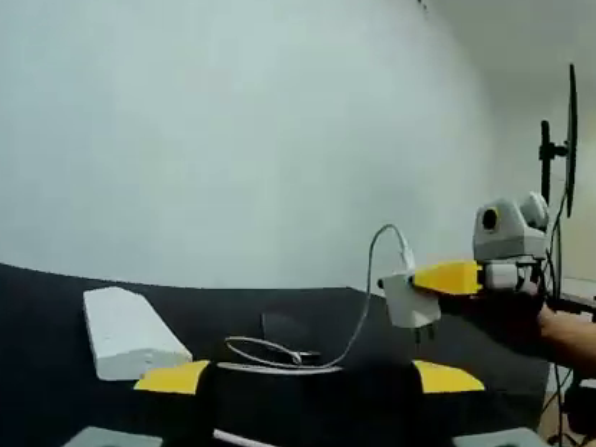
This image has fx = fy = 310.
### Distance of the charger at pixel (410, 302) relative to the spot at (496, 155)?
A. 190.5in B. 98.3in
B. 98.3in

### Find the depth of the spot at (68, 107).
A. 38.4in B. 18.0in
B. 18.0in

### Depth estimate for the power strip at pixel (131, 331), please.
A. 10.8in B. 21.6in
A. 10.8in

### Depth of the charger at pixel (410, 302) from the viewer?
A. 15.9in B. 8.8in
B. 8.8in

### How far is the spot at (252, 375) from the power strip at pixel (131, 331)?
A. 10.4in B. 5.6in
B. 5.6in

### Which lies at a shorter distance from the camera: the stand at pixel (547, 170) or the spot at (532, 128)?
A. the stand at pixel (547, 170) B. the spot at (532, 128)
A. the stand at pixel (547, 170)

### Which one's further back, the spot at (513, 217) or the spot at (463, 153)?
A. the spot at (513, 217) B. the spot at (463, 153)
B. the spot at (463, 153)

